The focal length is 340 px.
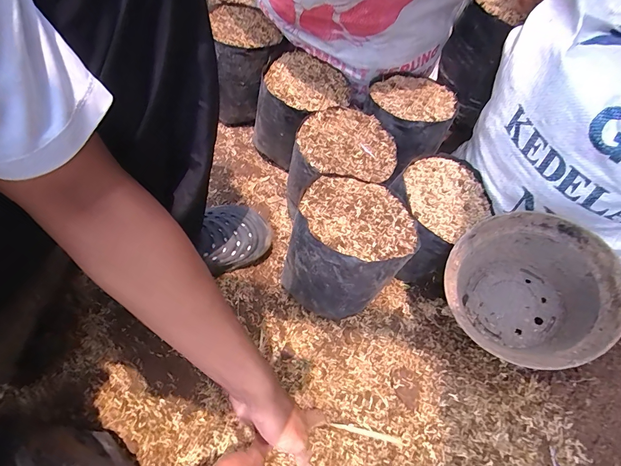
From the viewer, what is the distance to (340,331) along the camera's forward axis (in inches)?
20.08

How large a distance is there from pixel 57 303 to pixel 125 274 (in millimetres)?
338

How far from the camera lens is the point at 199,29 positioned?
269 millimetres

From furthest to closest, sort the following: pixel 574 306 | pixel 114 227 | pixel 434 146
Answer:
pixel 434 146 → pixel 574 306 → pixel 114 227

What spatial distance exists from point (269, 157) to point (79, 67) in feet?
1.516

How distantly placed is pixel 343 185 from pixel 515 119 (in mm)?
255

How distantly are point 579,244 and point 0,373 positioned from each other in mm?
749

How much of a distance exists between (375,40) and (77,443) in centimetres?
71.5

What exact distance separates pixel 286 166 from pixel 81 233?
17.04 inches

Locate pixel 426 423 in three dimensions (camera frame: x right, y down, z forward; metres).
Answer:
(0.148, 0.243, 0.440)

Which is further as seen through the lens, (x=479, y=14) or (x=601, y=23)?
(x=479, y=14)

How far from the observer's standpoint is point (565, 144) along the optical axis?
425mm

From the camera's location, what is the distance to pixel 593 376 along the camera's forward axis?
0.448 m

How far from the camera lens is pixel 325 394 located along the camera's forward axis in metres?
0.498

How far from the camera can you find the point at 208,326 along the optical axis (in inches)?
12.63

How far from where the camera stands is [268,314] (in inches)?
21.84

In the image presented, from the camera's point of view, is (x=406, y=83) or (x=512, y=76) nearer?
(x=512, y=76)

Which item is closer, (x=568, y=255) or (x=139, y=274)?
(x=139, y=274)

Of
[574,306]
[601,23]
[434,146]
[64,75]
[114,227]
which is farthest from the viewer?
[434,146]

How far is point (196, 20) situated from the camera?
0.263 metres

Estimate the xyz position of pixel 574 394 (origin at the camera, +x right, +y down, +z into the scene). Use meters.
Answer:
(0.334, 0.204, 0.436)

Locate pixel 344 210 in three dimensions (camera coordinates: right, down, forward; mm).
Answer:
(45, -30, 455)

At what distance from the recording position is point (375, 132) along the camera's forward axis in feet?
1.836
